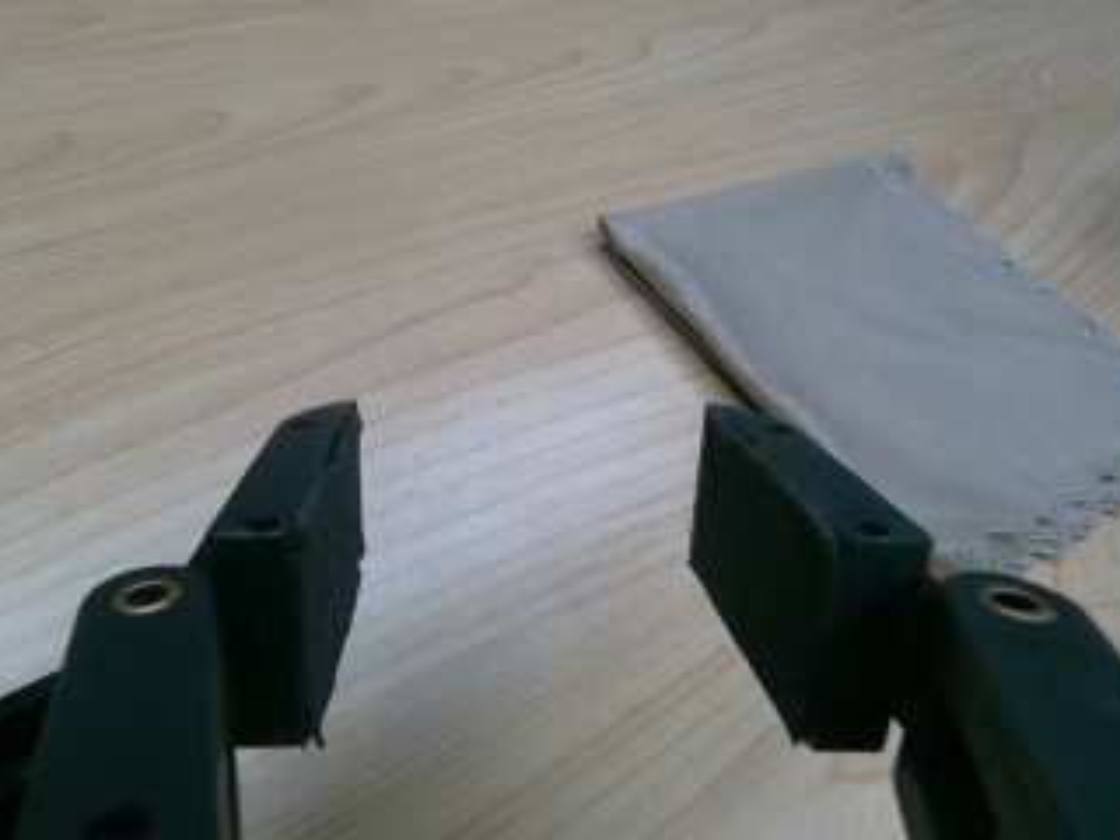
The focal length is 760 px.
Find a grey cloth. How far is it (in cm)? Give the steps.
Pixel: (873, 323)
Endpoints: (717, 194), (1113, 511)
Apparent span = √((1113 - 717)² + (511 - 194)²) = 507 px
Real span ≈ 13.0 cm
Depth = focal length · real span / apparent span = 760 · 13.0 / 507 = 19.5 cm
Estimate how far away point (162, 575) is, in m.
0.07
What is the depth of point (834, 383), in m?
0.19
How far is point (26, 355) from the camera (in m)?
0.16
